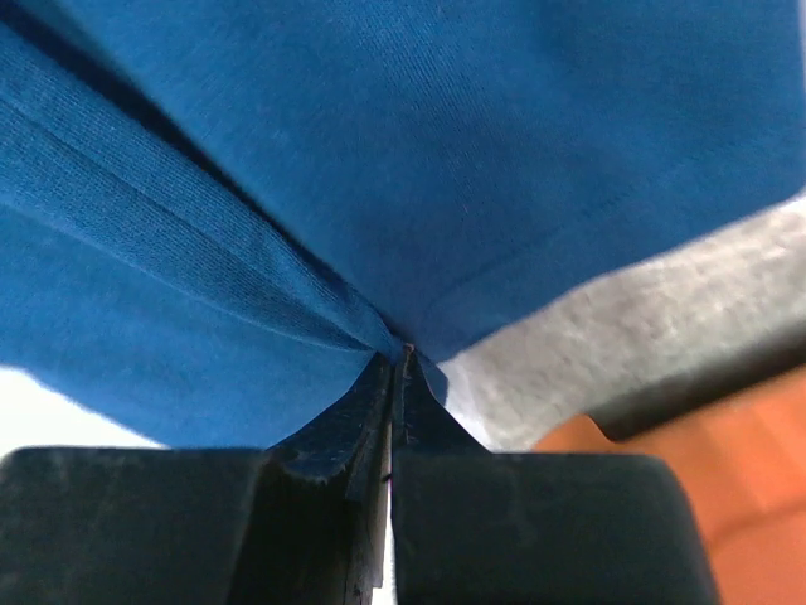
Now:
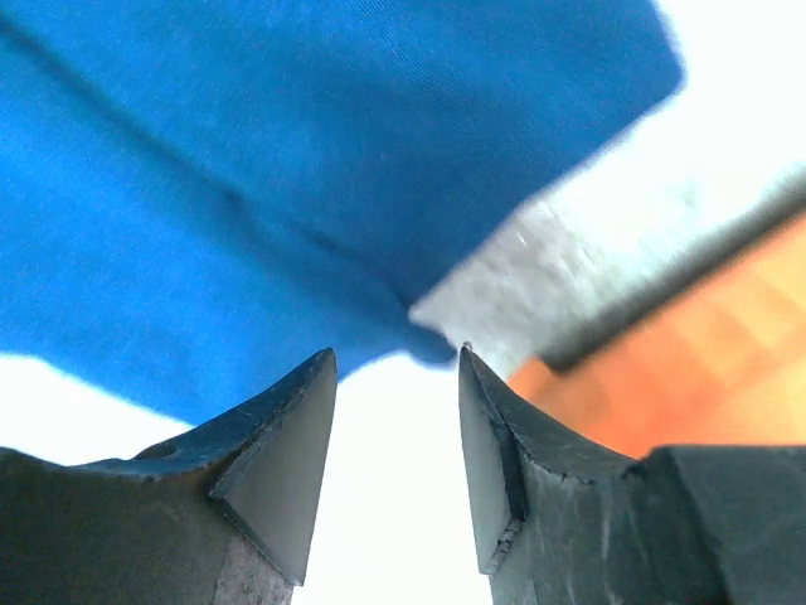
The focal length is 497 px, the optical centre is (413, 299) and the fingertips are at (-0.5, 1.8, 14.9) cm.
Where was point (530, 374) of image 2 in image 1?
[575, 430]
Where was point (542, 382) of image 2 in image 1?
[589, 441]
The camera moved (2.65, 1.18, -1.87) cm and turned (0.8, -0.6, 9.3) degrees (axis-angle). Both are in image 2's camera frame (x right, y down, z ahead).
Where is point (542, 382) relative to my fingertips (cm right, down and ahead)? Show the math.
Match in image 1: (589, 441)
Lens distortion: small
Corrected for the turn = (589, 441) rotated by (-0.8, 0.6, -9.3) degrees = (617, 418)
Shift in x = 617 - 542 = 75 px
Pixels from centre = 617 - 413 = 204 px
Depth = (focal length * move right - pixels from centre * move ahead) / shift = (497 * 2.65 - 204 * (-1.87)) / 75 = (1317.05 - (-381.48)) / 75 = 1698.53 / 75 = 22.6 cm
Right of the camera = (x - centre x) * depth / focal length = (542 - 413) * 22.6 / 497 = 5.9 cm
Down from the camera = (y - centre y) * depth / focal length = (382 - 299) * 22.6 / 497 = 3.8 cm
Offset = (right, down, depth) - fingertips = (5.9, 3.8, 22.6) - (-0.5, 1.8, 14.9) = (6.4, 2.0, 7.7) cm
Is that point where the fingertips would close? no
